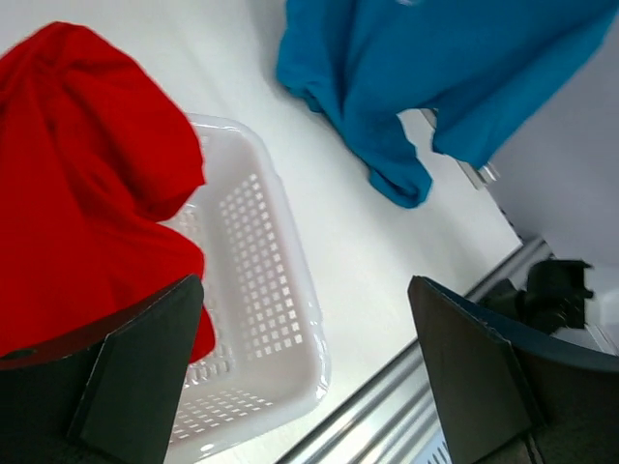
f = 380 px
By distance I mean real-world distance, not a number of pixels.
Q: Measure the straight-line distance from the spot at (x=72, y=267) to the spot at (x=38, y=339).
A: 4.2 cm
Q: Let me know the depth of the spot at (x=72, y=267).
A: 21.2 cm
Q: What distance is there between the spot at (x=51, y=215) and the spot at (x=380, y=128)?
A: 49.1 cm
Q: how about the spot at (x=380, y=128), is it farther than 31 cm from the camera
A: yes
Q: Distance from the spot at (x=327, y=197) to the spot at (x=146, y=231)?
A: 29.4 cm
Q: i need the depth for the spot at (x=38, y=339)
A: 20.3 cm
